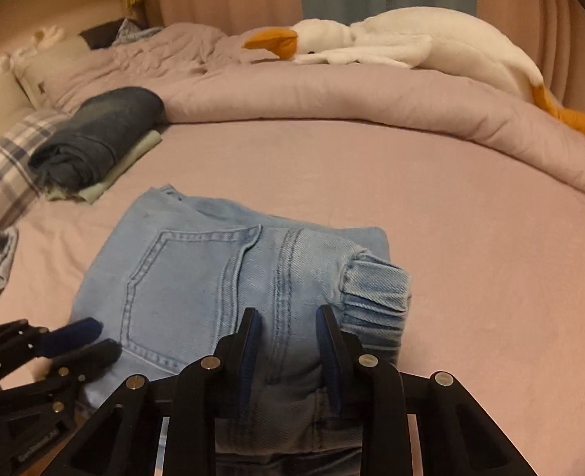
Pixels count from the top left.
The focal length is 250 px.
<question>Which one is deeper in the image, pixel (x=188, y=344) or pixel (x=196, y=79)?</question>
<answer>pixel (x=196, y=79)</answer>
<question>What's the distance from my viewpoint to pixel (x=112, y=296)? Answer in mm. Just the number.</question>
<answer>133</answer>
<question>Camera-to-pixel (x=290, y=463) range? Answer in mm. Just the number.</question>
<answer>81</answer>
